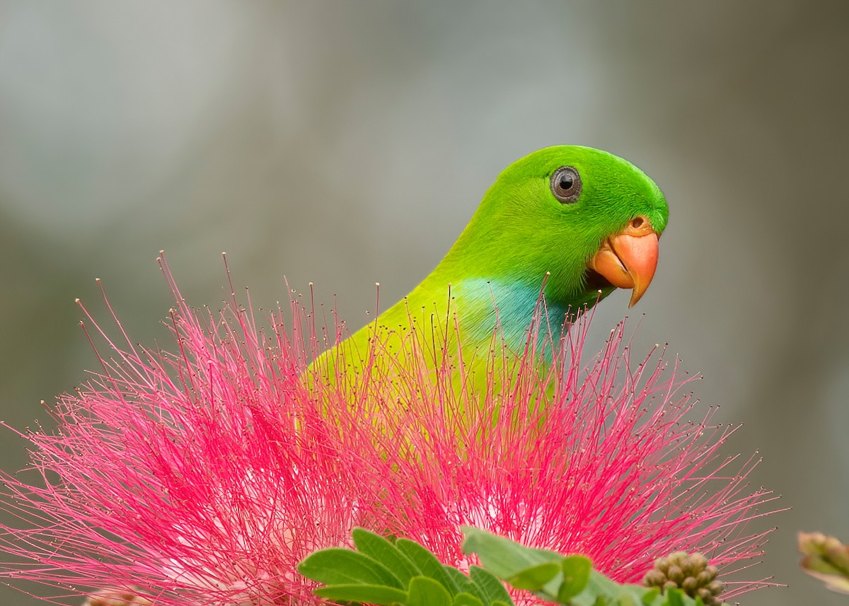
What is the distance between the camera and the pink powder puff flower seen at <573, 460>?
=> approx. 7.1 in
Determine whether the pink powder puff flower seen at <573, 460> is wider than 4.8 in. Return a boolean.
=> false
how far away is the green leaf seen at <347, 568> from the pink powder puff flower seen at <573, 460>
=> approx. 1.6 in
